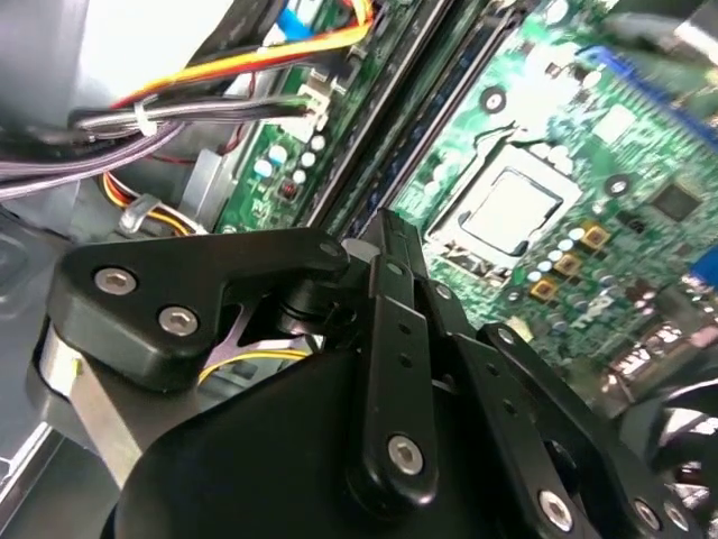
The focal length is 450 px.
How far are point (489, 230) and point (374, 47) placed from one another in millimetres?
99

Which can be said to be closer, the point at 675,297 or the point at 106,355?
the point at 106,355

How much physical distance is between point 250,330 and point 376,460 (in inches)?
2.26

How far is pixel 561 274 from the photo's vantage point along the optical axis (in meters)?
0.23

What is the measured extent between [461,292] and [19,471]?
206mm

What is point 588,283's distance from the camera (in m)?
0.24

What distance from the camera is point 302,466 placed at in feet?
0.21

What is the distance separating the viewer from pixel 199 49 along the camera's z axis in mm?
134

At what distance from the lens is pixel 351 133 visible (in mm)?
187

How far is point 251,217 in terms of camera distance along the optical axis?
222 millimetres

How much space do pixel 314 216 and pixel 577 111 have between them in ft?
0.40

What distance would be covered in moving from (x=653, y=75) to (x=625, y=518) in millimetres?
148

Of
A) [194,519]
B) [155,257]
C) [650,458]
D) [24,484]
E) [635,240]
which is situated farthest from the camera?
[635,240]

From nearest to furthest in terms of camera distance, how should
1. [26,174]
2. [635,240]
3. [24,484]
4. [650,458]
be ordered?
[26,174], [24,484], [650,458], [635,240]

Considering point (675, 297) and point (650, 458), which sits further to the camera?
point (675, 297)

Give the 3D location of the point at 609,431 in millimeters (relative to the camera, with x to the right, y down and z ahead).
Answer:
(58, 38, 101)

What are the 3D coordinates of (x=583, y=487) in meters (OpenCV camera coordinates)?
(0.047, 0.046, 0.091)

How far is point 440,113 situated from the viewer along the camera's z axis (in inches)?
7.42

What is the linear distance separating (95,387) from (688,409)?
0.23m

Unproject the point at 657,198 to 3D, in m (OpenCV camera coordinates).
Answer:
(0.142, -0.032, 0.208)

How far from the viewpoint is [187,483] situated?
5.4 cm

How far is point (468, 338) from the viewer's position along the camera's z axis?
0.11 metres

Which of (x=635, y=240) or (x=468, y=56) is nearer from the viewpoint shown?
(x=468, y=56)
